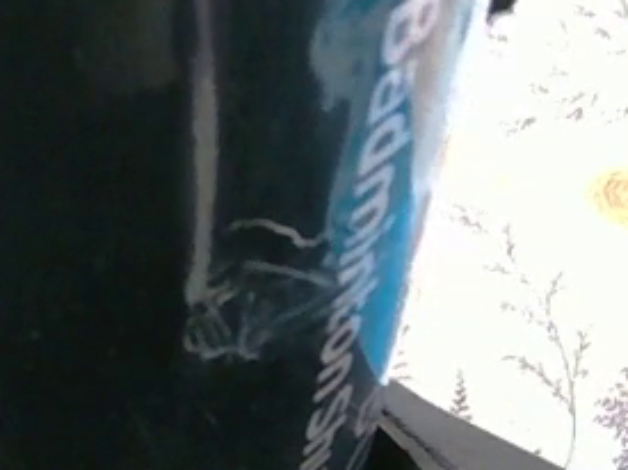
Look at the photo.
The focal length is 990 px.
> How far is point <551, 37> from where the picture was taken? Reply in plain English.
It's about 0.524 metres away.
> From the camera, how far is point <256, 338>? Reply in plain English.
It's roughly 0.069 metres from the lens.
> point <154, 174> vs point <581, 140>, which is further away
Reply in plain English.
I'd go with point <581, 140>.
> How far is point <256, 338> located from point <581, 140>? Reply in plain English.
Roughly 0.433 metres in a straight line.
